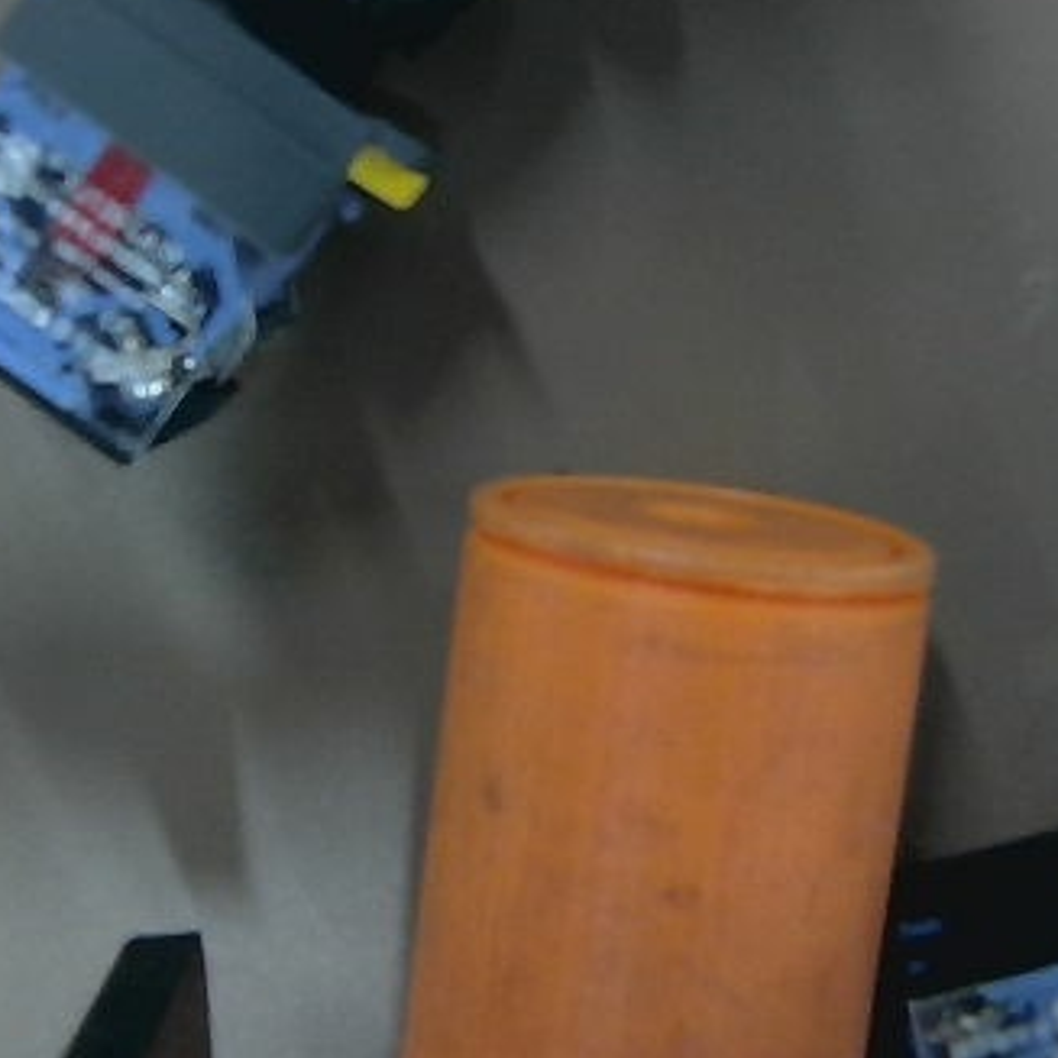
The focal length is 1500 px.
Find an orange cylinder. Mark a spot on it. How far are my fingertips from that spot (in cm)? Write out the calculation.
Where the fingertips would meet: pixel (652, 961), depth ≈ 16.0 cm
Orange cylinder: pixel (690, 661), depth ≈ 12.9 cm
Forward = object depth − fingertip depth = 12.9 − 16.0 = -3.1 cm
Right of the fingertips ≈ 0.1 cm
Down from the fingertips ≈ -3.7 cm
Total distance = √(forward² + right² + down²) = √((-3.1)² + 0.1² + (-3.7)²) = 4.8 cm
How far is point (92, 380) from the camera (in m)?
0.136
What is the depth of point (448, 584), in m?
0.170
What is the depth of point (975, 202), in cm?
16.9
